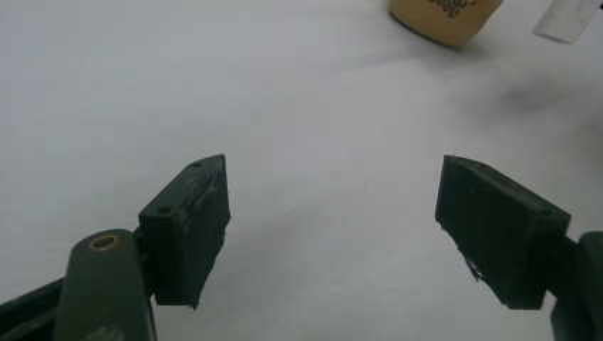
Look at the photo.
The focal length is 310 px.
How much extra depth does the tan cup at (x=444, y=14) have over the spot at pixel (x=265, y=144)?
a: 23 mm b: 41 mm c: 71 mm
c: 71 mm

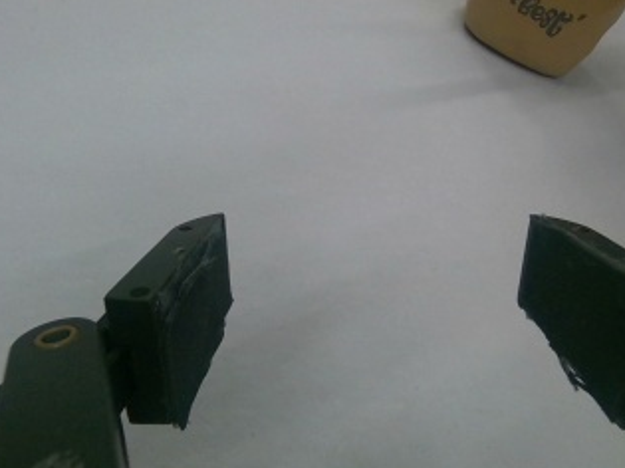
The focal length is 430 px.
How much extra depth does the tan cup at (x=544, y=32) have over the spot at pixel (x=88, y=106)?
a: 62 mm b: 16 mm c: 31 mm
a: 62 mm

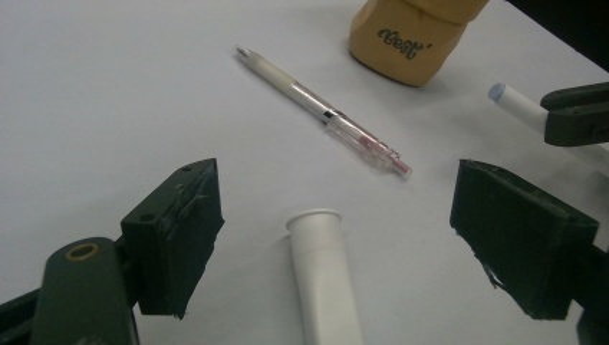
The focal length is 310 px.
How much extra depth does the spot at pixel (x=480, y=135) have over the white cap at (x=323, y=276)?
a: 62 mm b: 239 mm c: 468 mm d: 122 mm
d: 122 mm

